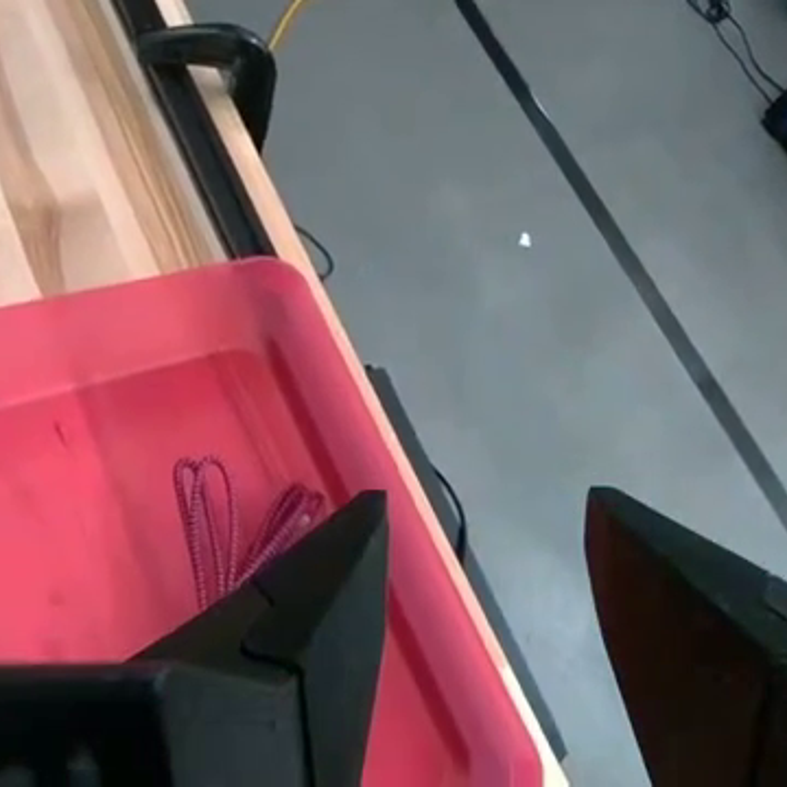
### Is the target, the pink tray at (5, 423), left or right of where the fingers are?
left

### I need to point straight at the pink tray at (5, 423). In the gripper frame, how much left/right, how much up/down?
197 millimeters to the left, then 65 millimeters down

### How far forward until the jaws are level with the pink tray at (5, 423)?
192 millimeters

